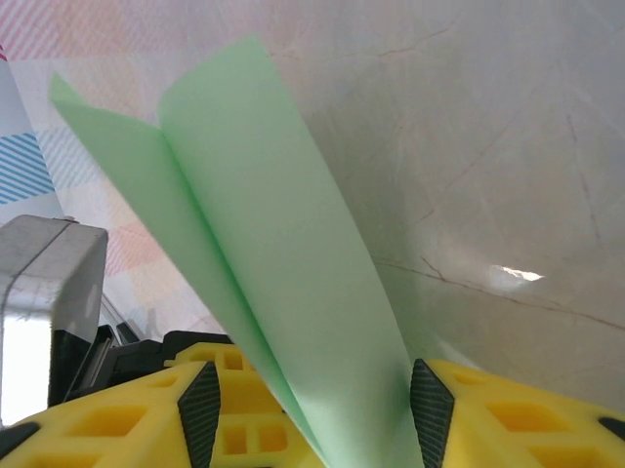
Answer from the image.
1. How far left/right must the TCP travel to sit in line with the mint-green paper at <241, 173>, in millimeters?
left: 15 millimeters
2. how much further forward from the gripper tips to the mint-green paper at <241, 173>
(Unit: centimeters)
about 0.7 centimeters
